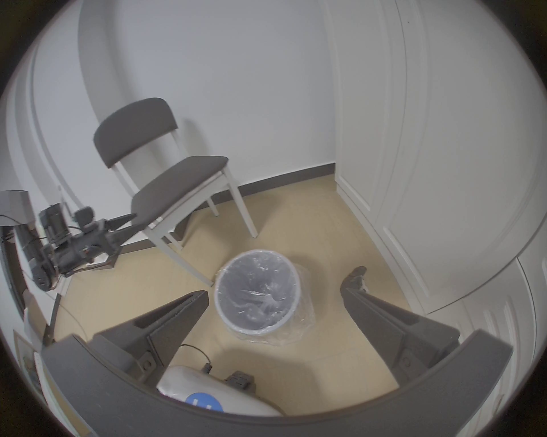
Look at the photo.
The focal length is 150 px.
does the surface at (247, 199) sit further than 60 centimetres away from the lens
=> yes
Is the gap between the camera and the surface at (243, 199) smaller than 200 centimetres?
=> yes
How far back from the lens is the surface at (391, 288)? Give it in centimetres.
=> about 45.7 centimetres
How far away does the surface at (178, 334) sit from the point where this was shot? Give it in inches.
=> about 2.2 inches
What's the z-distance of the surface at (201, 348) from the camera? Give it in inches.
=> about 16.9 inches
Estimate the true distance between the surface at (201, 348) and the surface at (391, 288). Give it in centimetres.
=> about 78.7 centimetres
